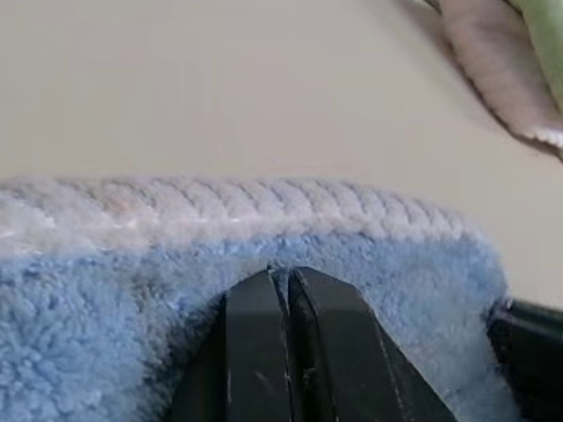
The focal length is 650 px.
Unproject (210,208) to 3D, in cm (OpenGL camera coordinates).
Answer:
(-1.2, 0.0, -10.4)

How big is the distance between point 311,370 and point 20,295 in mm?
33

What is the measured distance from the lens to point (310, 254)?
11.5 centimetres

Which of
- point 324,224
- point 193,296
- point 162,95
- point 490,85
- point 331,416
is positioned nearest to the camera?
point 331,416

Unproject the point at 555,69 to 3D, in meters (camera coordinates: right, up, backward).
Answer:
(0.171, 0.089, -0.422)

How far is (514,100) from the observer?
0.433m

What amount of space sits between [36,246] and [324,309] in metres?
0.036

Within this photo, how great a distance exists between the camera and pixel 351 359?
0.233ft

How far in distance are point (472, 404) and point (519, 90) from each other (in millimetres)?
347

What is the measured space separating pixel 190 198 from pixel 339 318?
0.115 ft

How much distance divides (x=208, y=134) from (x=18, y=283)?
0.376 ft

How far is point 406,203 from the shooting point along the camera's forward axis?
0.480 ft

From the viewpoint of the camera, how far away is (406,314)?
0.126 metres

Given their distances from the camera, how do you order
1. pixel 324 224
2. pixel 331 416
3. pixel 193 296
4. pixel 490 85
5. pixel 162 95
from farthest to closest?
pixel 490 85, pixel 162 95, pixel 324 224, pixel 193 296, pixel 331 416

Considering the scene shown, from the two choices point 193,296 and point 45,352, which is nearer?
point 45,352

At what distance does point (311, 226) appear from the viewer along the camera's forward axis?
12.0 centimetres

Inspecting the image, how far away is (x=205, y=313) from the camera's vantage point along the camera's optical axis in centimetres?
8.9

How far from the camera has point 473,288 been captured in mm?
146

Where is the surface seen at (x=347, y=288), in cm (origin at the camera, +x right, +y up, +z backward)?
(0.9, -1.1, -9.2)

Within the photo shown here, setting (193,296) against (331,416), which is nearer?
(331,416)

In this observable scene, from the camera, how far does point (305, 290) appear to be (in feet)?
0.298

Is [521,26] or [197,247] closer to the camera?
[197,247]

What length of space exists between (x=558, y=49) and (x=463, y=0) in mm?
80
